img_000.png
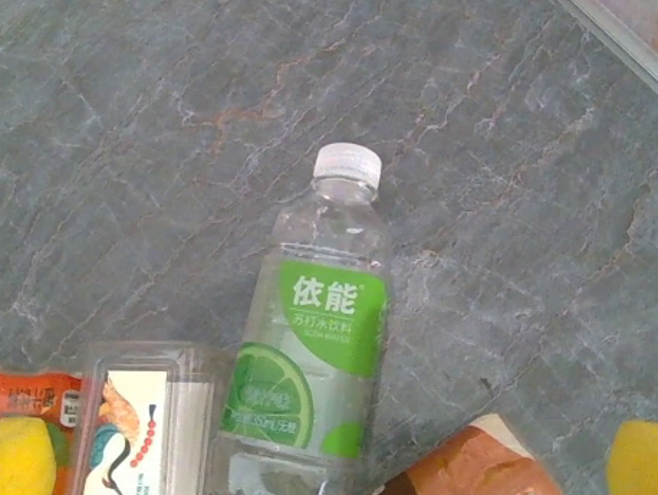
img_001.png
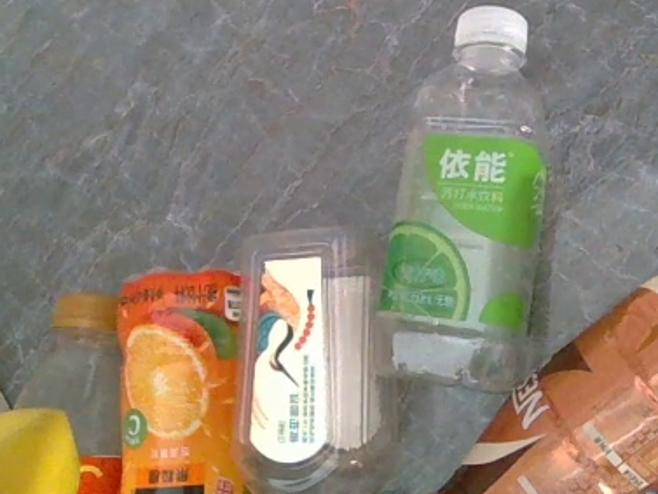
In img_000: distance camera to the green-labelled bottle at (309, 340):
22 centimetres
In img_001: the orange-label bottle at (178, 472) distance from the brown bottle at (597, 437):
16 centimetres
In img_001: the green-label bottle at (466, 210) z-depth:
26 centimetres
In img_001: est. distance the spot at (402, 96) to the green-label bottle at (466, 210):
11 centimetres
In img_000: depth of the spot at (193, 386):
23 centimetres
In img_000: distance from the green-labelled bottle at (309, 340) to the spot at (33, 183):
21 centimetres
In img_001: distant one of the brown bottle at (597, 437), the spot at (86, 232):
the spot at (86, 232)
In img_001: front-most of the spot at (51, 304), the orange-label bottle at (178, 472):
the orange-label bottle at (178, 472)
